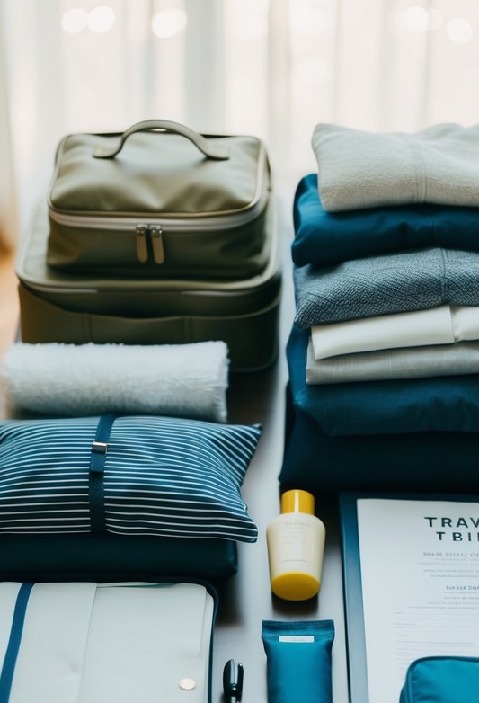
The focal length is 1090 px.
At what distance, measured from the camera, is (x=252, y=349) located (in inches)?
57.7

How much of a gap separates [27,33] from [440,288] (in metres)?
1.67

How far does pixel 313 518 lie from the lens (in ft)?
3.98

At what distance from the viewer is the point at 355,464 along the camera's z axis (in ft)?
4.17

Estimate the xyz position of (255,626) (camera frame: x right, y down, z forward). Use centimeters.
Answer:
(2, 29, 114)

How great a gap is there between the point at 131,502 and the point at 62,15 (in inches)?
66.7

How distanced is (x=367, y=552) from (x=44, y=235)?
2.19 ft

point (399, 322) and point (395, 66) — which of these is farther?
point (395, 66)

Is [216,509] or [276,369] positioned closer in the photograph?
[216,509]

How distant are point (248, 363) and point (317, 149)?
0.99 feet

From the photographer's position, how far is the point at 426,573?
46.6 inches

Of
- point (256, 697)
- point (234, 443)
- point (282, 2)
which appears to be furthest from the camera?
point (282, 2)

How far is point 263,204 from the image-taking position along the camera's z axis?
4.86ft

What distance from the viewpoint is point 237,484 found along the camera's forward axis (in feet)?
4.06

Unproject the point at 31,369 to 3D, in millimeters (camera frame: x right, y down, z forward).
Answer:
(-255, 23, 1353)

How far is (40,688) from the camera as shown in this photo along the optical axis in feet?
3.41

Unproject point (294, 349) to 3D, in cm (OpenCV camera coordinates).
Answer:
(7, 0, 136)

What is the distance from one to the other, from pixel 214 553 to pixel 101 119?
173 cm

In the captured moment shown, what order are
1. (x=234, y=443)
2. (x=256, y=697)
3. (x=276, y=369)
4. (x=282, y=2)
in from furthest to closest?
(x=282, y=2)
(x=276, y=369)
(x=234, y=443)
(x=256, y=697)

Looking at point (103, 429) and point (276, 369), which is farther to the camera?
point (276, 369)

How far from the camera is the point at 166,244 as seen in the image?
1433 millimetres

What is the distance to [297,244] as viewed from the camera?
132 cm

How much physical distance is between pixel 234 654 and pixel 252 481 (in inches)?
10.0
